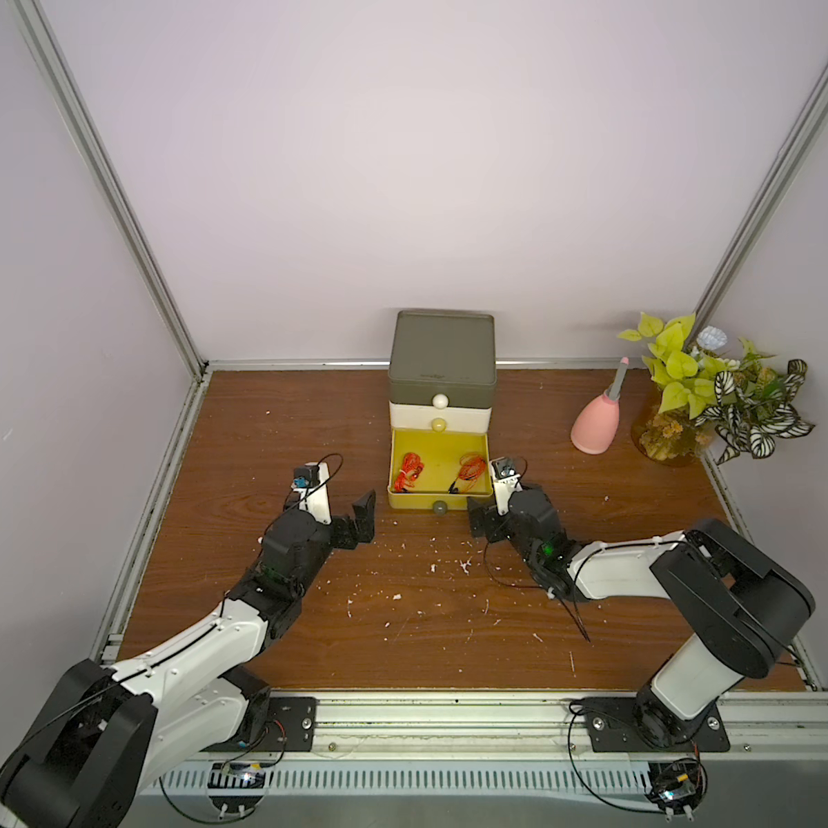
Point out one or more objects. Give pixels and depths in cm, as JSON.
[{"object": "olive green top drawer", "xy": [440, 391], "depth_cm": 93.6}, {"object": "cream middle drawer", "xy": [401, 415], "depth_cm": 99.0}, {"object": "pink vase", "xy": [595, 428], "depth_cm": 102.4}, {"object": "three-tier drawer cabinet", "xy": [442, 363], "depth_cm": 94.6}]
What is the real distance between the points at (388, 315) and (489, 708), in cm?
72.8
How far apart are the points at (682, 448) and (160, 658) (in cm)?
97.0
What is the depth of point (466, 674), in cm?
79.7
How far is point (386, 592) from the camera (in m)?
0.885
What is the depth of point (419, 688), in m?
0.785
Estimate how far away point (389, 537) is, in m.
0.952
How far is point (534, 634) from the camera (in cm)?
83.4
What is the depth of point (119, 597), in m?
0.933
